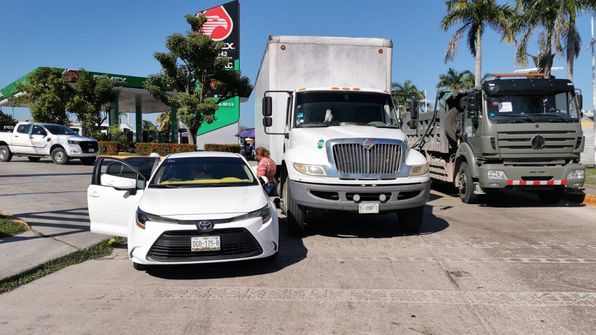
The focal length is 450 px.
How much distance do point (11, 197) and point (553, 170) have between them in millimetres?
12450

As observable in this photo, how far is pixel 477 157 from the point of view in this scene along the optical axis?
1041 cm

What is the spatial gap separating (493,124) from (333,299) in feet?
23.0

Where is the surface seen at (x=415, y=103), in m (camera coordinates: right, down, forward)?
(2.37, -1.29, 9.13)

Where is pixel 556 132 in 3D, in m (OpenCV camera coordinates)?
(5.55, -0.76, 9.69)

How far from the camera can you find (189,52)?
2417 cm

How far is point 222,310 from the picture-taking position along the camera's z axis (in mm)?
4223

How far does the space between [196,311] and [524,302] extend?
3.14 meters

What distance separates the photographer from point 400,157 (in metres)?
6.91

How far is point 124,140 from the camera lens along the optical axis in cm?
3072

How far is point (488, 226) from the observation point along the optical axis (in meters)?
8.25

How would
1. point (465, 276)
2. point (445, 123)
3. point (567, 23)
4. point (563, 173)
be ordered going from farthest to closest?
point (567, 23) > point (445, 123) > point (563, 173) > point (465, 276)

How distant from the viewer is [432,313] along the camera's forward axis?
411 centimetres

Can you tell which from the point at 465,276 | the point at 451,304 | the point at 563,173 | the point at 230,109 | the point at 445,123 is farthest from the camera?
the point at 230,109

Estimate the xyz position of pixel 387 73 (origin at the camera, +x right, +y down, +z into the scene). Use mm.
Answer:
(1837, -1933, 9242)

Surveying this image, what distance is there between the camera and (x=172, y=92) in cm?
3728

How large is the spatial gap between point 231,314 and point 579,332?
115 inches

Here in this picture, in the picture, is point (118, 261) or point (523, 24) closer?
point (118, 261)

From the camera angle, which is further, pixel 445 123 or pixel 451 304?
pixel 445 123

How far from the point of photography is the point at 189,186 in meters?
5.87

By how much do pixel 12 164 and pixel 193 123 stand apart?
886cm

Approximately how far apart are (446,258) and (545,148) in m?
5.24

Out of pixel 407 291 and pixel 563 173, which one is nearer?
pixel 407 291
